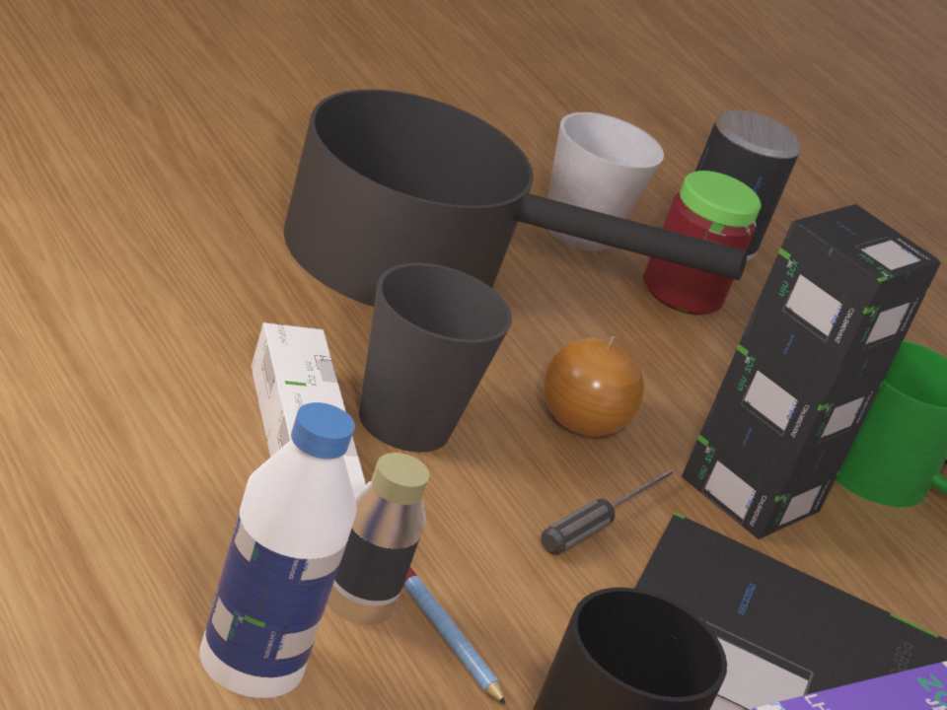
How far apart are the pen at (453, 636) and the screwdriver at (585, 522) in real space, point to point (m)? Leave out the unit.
0.15

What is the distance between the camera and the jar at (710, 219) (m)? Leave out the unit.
1.48

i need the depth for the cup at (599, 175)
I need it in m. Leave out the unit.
1.52

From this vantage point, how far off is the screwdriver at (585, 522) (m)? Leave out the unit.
1.23

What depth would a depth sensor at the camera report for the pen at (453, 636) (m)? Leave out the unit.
1.11

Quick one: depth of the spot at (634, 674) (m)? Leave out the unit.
1.05

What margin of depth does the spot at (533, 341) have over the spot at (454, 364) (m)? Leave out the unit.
0.21

